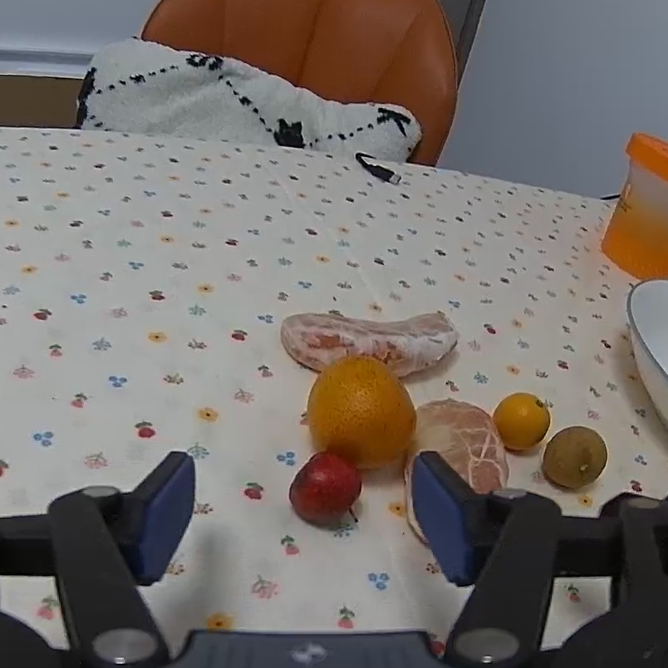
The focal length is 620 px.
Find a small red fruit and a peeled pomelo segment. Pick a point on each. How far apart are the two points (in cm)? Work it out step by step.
Small red fruit: pixel (324, 488), depth: about 19.2 cm
Peeled pomelo segment: pixel (315, 342), depth: about 26.2 cm
Offset across the image: about 4.4 cm
Depth offset = 26.2 - 19.2 = 7.0 cm
Total distance = sqrt(offset across the image^2 + depth offset^2) = sqrt(4.4^2 + 7.0^2) = 8.3 cm
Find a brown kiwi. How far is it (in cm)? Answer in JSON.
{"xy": [573, 454], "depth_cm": 23.1}
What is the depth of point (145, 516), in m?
0.10
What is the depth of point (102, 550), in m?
0.08
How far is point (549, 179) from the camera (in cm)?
140.9
